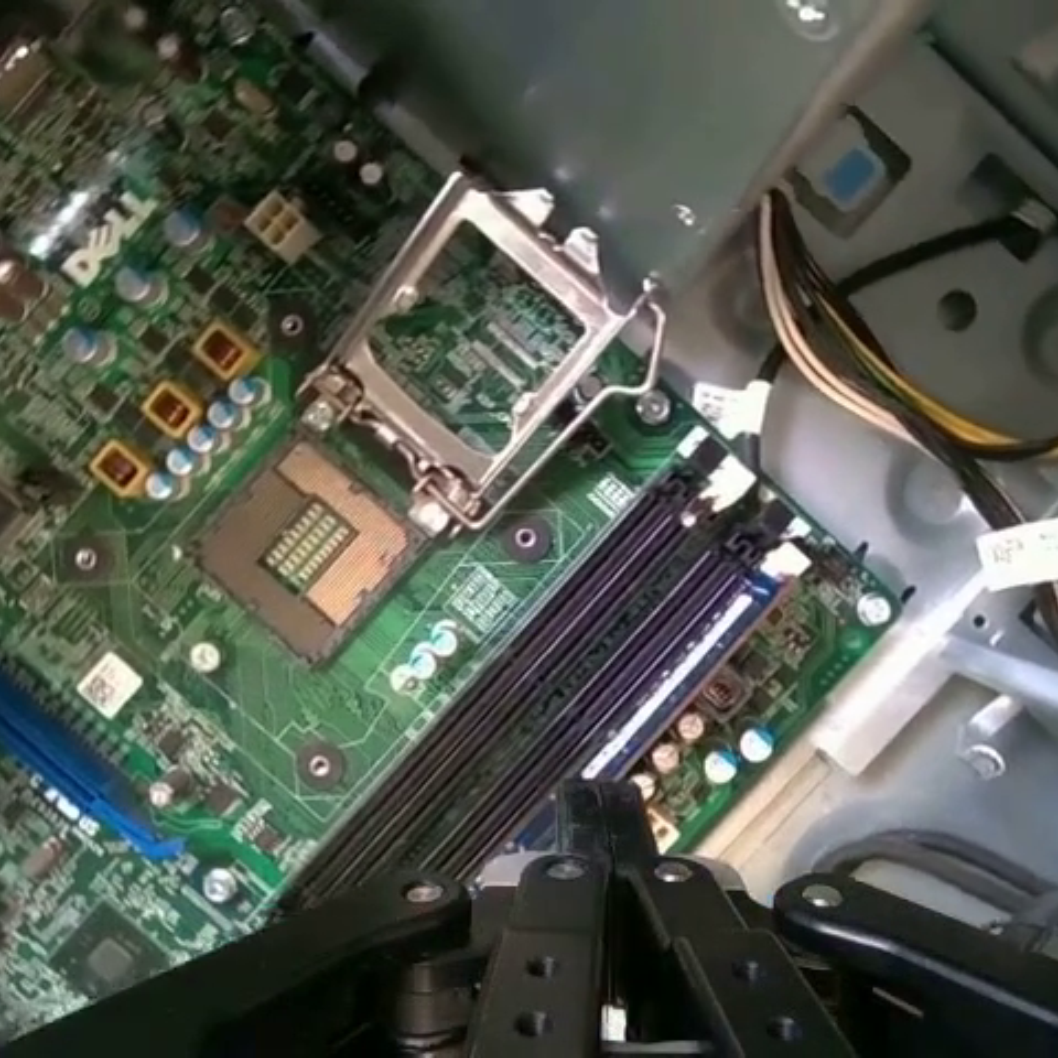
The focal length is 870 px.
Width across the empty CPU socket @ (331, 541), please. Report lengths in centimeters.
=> ~4.1 cm
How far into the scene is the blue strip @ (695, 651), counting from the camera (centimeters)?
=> ~19.1 cm
